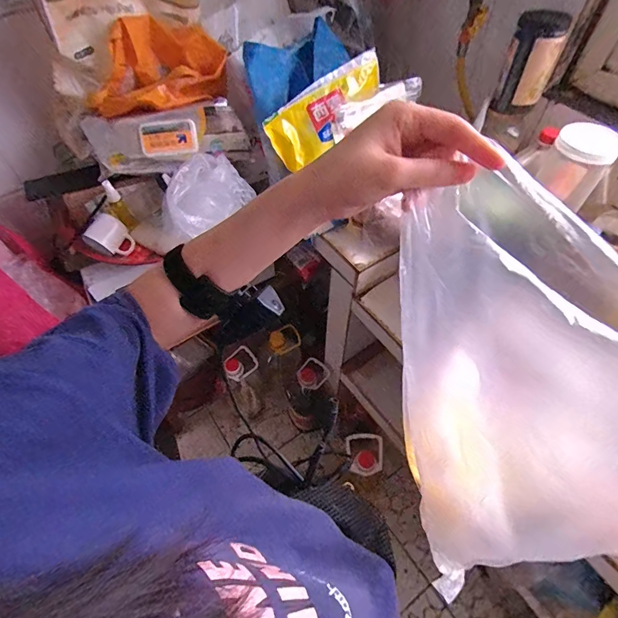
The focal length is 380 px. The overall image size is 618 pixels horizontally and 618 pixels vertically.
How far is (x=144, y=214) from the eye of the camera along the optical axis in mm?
749

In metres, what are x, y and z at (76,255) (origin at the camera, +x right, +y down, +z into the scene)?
(-0.460, -0.104, 0.745)

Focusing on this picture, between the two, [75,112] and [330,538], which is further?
[75,112]

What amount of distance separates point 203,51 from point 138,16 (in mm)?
116

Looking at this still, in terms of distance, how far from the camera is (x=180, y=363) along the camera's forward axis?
1.116 meters

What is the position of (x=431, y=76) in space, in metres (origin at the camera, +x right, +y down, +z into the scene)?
(0.277, -0.528, 0.901)

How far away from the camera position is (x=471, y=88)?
0.906 m

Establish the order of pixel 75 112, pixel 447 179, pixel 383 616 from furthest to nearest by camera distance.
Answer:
pixel 75 112 → pixel 383 616 → pixel 447 179

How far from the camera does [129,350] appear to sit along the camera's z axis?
304mm

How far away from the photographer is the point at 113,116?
2.120 feet

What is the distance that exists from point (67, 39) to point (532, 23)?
0.745 metres

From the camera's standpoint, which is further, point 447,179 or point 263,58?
point 263,58

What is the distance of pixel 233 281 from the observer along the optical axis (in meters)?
0.336

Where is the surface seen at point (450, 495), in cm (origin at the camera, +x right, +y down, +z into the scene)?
(14.4, 19.2, 39.0)

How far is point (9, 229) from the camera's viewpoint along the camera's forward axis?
0.734m

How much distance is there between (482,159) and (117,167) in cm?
61.8

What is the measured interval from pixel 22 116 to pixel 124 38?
471 millimetres

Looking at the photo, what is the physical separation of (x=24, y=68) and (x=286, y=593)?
972 mm

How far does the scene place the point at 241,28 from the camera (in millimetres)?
706

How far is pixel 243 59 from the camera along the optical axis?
69.4cm

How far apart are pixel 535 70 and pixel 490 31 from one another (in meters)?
0.187

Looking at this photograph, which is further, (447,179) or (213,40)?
(213,40)

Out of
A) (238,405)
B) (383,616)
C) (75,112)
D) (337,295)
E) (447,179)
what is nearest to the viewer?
(447,179)
